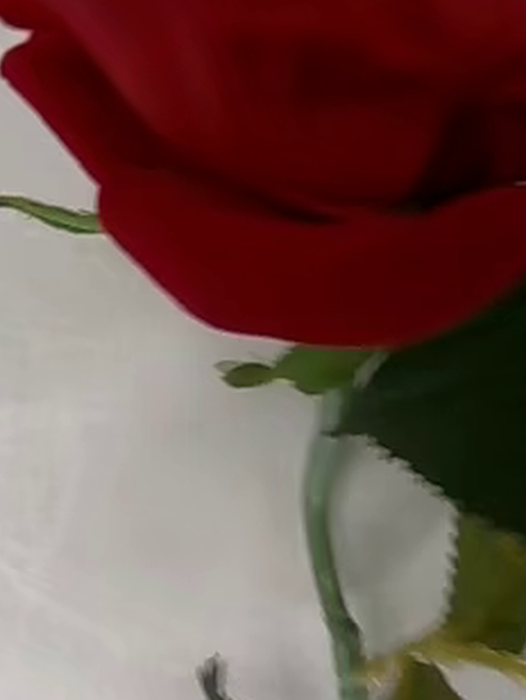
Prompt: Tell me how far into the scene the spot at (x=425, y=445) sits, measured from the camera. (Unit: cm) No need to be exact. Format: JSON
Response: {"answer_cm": 10}

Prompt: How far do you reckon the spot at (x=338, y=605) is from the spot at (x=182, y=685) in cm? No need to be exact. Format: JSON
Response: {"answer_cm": 4}

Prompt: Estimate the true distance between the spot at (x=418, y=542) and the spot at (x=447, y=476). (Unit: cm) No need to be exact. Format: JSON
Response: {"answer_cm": 7}

